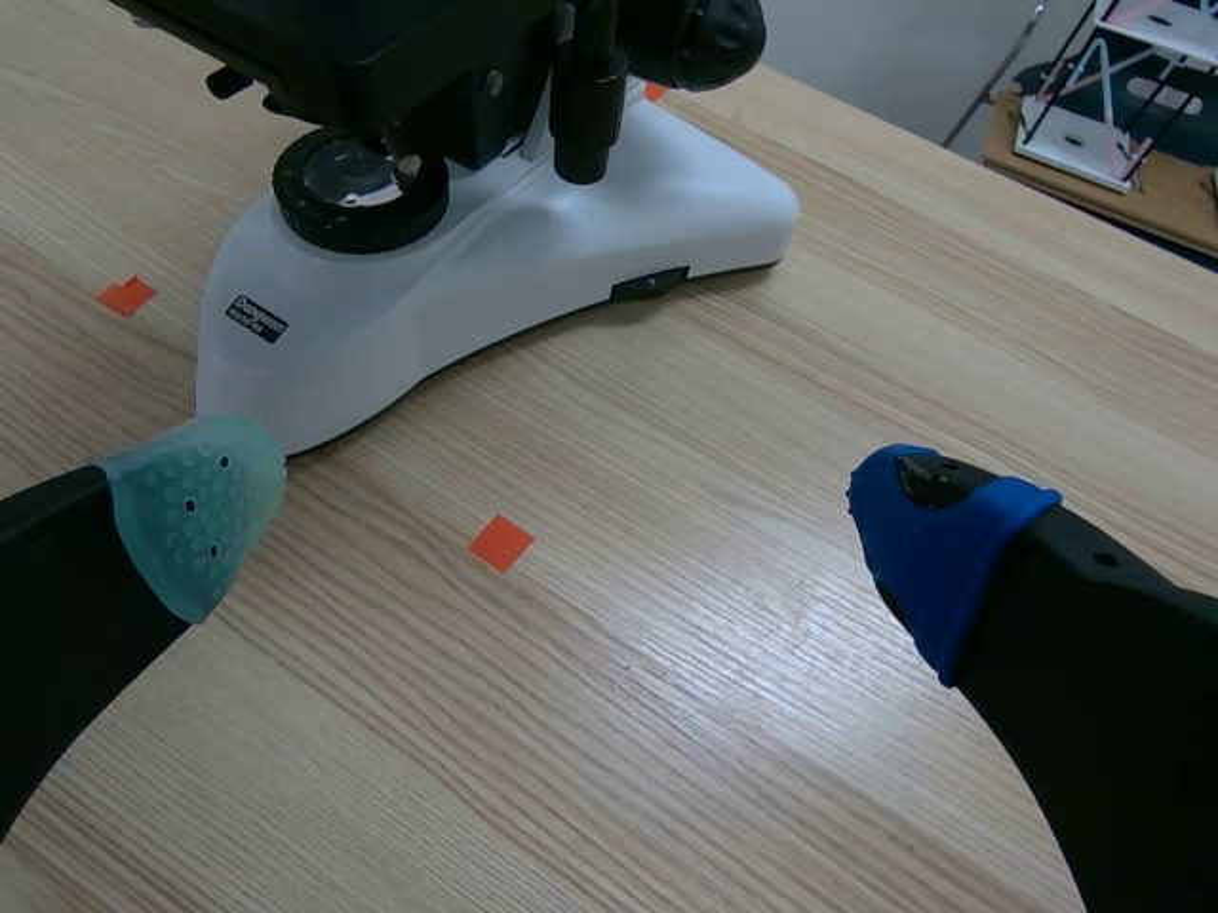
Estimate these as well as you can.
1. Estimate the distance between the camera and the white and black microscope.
30.0cm.
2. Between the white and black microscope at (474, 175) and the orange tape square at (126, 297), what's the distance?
17.7cm.
